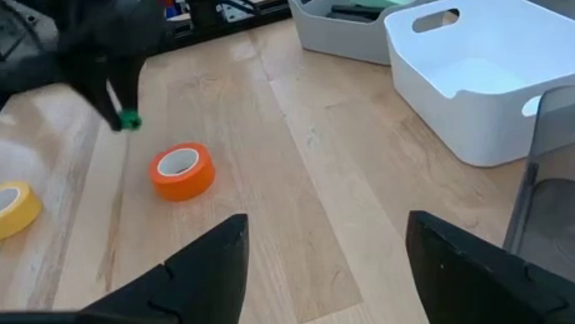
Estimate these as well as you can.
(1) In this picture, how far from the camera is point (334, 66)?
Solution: That's 54.2 centimeters.
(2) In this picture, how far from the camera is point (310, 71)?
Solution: That's 54.7 centimeters.
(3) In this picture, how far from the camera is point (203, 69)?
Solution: That's 61.9 centimeters.
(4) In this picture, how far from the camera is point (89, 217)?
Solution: That's 40.0 centimeters.
